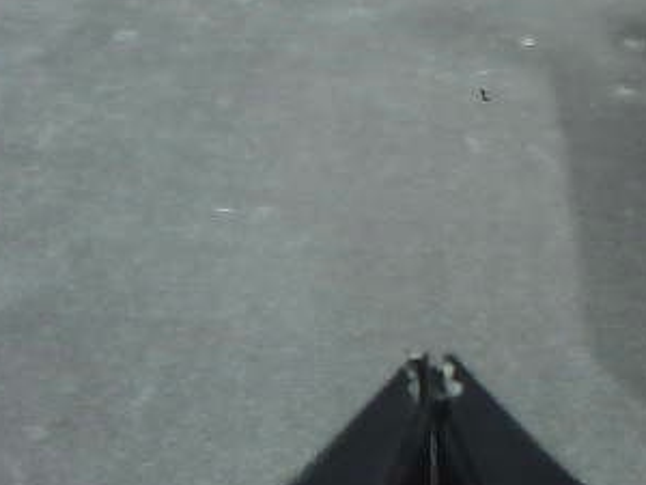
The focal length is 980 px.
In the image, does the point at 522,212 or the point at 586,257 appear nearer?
the point at 586,257

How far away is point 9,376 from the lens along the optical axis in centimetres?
33.1

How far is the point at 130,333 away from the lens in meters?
0.348

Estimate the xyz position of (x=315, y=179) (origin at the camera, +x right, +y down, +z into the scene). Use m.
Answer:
(-0.003, -0.028, 0.435)

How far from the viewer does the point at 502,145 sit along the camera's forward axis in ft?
1.510

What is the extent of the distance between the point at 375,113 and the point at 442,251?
0.128 metres

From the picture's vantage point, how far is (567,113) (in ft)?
1.604

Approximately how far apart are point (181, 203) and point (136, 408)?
122mm

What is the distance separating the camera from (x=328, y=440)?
0.990 ft

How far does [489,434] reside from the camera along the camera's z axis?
0.345ft

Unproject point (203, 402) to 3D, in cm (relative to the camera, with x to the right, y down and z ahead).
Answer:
(-3.7, 5.0, 31.8)

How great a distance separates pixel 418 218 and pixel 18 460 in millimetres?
180

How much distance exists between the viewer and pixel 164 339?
0.344 metres

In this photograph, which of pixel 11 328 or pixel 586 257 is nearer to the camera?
pixel 11 328

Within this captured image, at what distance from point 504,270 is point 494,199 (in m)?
0.053

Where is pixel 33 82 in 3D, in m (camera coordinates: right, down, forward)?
(-0.148, -0.083, 0.522)

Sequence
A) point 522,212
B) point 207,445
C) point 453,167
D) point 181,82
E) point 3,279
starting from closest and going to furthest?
point 207,445
point 3,279
point 522,212
point 453,167
point 181,82

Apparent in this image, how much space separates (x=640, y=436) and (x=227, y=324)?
5.69 inches

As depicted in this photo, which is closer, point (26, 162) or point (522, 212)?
point (522, 212)

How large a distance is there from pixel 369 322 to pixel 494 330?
1.75 inches

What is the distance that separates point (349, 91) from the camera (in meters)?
0.511

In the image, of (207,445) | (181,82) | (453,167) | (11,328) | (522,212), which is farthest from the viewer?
(181,82)

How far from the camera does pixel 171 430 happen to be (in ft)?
1.010
